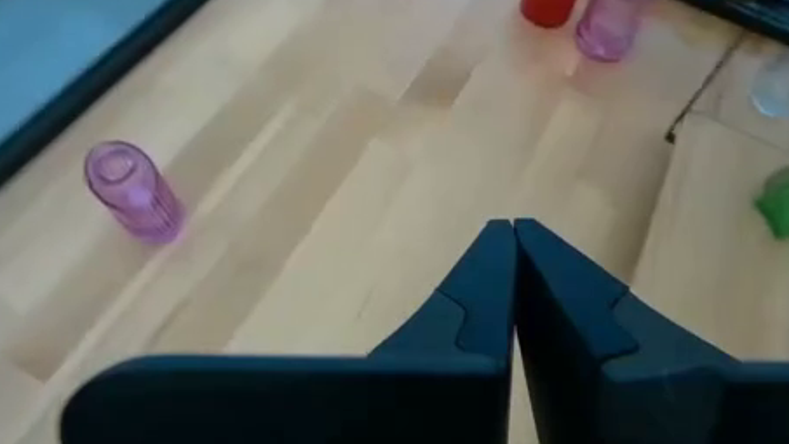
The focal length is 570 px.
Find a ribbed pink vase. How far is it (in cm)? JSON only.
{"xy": [128, 183], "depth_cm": 40.1}
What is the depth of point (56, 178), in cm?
47.6
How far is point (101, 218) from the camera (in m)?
0.462
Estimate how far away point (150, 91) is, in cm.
53.3
